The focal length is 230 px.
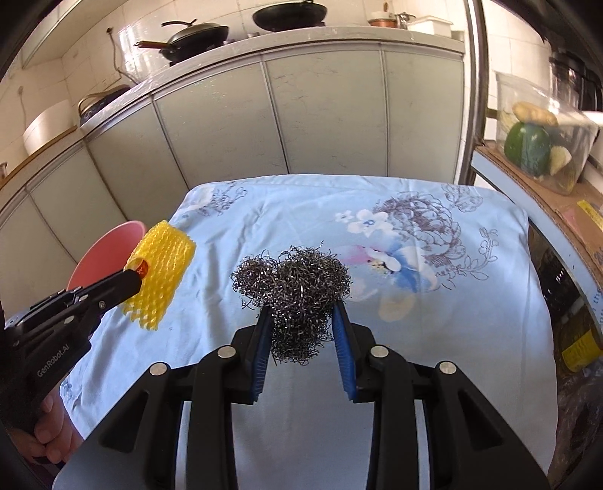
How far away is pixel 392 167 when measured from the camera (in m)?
0.856

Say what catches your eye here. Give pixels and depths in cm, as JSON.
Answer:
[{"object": "scourer", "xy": [298, 288], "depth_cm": 11.9}]

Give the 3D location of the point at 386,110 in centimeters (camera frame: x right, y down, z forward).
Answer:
(30.4, -49.4, 68.5)

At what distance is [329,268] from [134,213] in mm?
1061

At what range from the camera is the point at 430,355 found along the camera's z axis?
0.149m

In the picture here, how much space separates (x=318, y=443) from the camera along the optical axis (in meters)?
0.119

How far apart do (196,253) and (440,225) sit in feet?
0.996

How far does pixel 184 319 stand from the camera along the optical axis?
21.0cm

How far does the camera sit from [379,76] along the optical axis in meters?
0.593

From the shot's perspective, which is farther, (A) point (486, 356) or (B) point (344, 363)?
(A) point (486, 356)

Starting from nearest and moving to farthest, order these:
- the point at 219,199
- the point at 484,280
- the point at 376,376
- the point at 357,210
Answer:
the point at 376,376
the point at 484,280
the point at 357,210
the point at 219,199

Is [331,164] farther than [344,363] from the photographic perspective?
Yes

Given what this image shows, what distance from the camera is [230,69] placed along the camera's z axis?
54.0 cm

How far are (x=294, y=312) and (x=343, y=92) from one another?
2.531 ft

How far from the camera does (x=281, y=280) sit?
0.409ft

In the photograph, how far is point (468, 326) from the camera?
0.154 metres

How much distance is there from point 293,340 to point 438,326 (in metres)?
0.129

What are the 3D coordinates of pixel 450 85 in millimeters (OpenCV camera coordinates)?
(580, -634, 593)
